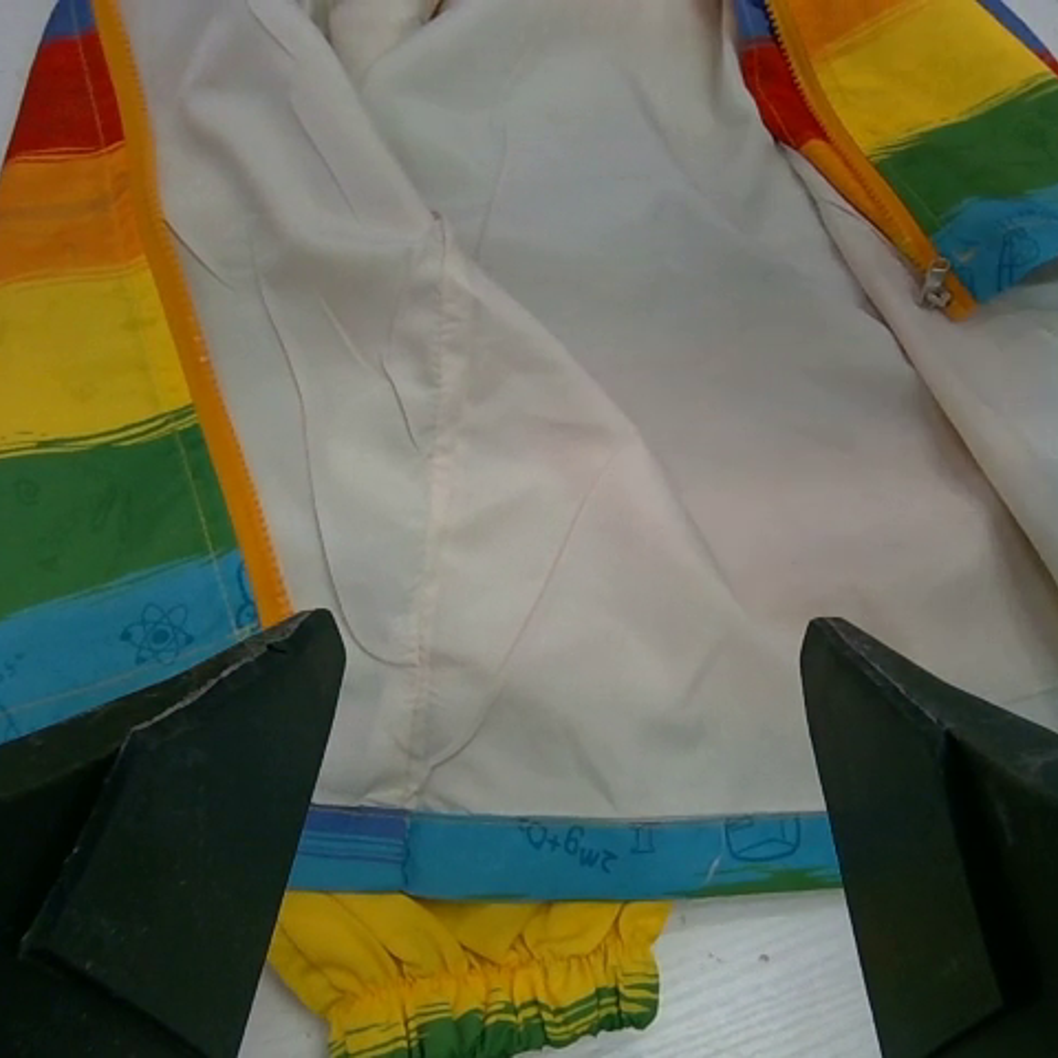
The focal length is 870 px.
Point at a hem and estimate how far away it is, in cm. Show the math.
Location: (571, 845)
Edge pixels: (565, 899), (566, 818)
Apparent size = √((566 − 565)² + (899 − 818)²) = 81 px
Real size ≈ 2.2 cm
Distance = focal length × real size / apparent size = 870 × 2.2 / 81 = 23.6 cm
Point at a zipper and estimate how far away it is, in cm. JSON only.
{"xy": [208, 417], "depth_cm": 26.9}
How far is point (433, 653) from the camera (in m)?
0.248
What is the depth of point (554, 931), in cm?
23.6
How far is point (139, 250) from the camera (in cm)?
28.6
